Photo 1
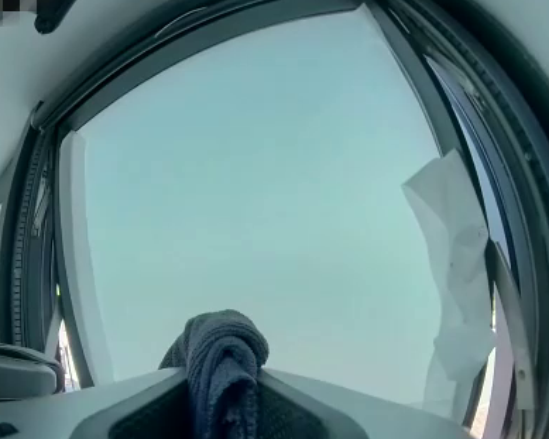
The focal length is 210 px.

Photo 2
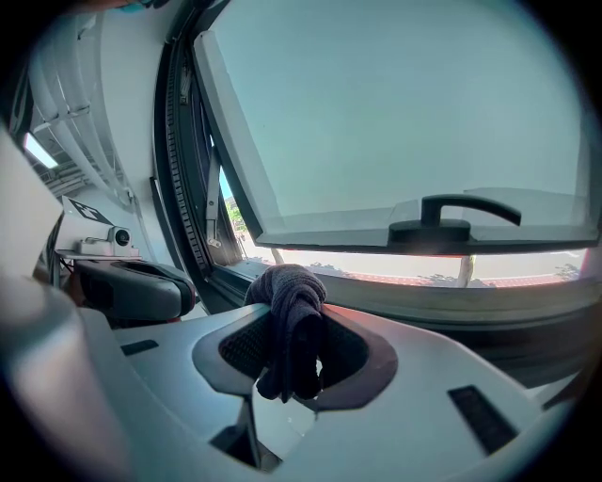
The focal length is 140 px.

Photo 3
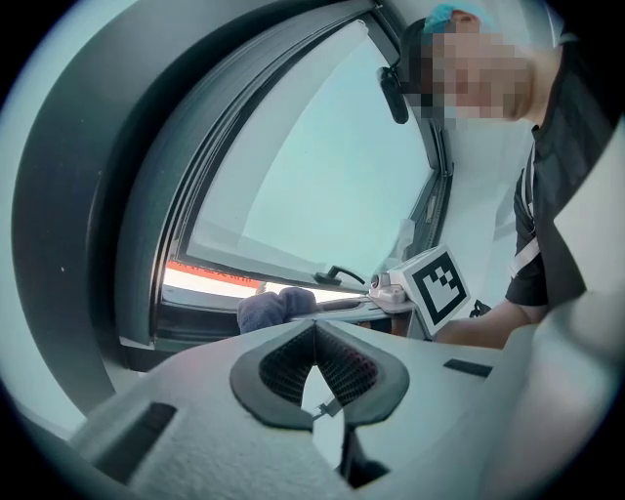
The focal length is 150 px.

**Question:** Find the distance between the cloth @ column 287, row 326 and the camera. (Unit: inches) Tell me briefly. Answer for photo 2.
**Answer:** It's 3.0 inches away.

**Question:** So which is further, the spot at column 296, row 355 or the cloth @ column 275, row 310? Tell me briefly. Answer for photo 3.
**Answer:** The cloth @ column 275, row 310 sits farther back.

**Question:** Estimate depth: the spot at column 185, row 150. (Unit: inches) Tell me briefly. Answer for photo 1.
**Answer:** Close to 14.5 inches.

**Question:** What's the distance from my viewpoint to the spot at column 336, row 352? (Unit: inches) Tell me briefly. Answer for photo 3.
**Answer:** About 3.1 inches from the camera.

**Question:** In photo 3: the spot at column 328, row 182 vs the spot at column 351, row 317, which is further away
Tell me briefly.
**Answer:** The farther one is the spot at column 328, row 182.

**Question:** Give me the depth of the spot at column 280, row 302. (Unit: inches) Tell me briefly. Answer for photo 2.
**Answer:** 3.2 inches from the camera.

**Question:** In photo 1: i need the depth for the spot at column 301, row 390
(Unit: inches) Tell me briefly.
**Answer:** The spot at column 301, row 390 sits about 2.5 inches away.

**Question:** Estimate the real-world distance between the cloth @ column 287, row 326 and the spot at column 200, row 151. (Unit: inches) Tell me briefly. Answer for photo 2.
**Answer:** Around 17.5 inches.

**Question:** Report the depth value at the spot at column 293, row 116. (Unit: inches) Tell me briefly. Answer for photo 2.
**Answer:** It's 8.5 inches away.

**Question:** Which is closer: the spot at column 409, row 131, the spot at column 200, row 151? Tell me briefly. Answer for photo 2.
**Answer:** the spot at column 409, row 131

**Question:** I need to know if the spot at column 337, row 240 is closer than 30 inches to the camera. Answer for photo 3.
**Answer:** yes

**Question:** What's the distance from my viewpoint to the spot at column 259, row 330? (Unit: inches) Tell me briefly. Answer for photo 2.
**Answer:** Somewhere near 2.9 inches.

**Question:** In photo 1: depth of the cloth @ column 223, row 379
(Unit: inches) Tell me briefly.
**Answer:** It's about 2.5 inches away.

